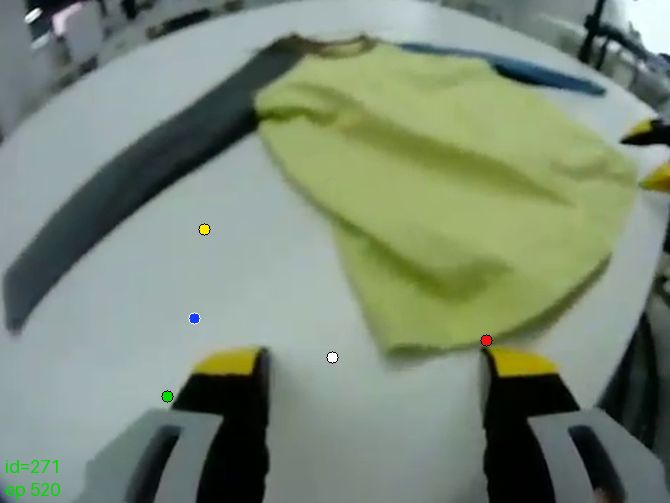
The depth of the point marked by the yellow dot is 6.9 inches.
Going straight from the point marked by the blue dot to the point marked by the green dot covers 1.8 inches.
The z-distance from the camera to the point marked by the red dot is 4.7 inches.
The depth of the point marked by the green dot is 4.6 inches.
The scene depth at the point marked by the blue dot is 5.5 inches.
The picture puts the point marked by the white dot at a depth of 5.0 inches.
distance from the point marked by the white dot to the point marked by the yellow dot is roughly 4.4 inches
